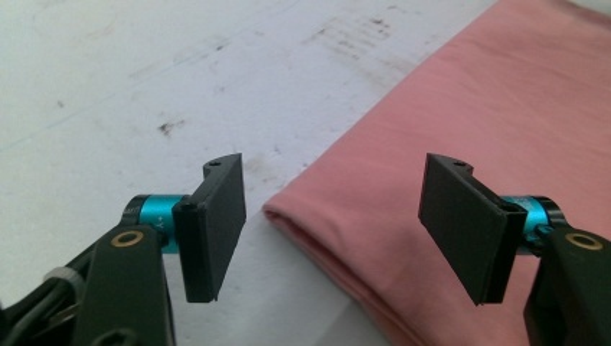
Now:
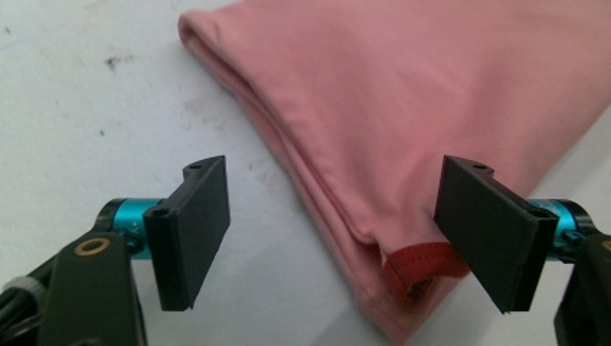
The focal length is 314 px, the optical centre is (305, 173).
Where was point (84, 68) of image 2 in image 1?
[139, 136]
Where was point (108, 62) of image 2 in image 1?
[162, 128]
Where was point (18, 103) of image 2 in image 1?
[82, 176]
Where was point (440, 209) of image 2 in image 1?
on the gripper
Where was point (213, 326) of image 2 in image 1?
out of view
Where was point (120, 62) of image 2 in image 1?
[173, 127]
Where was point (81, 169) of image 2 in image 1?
hidden
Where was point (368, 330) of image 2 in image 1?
moved
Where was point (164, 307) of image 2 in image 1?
on the gripper
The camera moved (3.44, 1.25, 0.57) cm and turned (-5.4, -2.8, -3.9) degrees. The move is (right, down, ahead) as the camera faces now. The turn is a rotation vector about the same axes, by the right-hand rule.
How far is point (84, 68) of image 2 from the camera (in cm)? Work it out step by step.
Match in image 1: (139, 136)
Lens distortion: small
With the camera's turn undone = (139, 136) rotated by (5.4, 2.8, 3.9) degrees = (159, 96)
Shift in x = 159 - 84 = 75 px
Pixels from centre = 159 - 305 = -146 px
Depth = (focal length · move right - pixels from centre · move ahead) / shift = (314 · 3.44 - (-146) · 0.57) / 75 = (1080.16 - (-83.22)) / 75 = 1163.38 / 75 = 15.5 cm
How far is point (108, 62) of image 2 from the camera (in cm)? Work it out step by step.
Match in image 1: (162, 128)
Lens distortion: small
With the camera's turn undone = (162, 128) rotated by (5.4, 2.8, 3.9) degrees = (182, 89)
Shift in x = 182 - 108 = 74 px
Pixels from centre = 182 - 305 = -123 px
Depth = (focal length · move right - pixels from centre · move ahead) / shift = (314 · 3.44 - (-123) · 0.57) / 74 = (1080.16 - (-70.11)) / 74 = 1150.27 / 74 = 15.5 cm
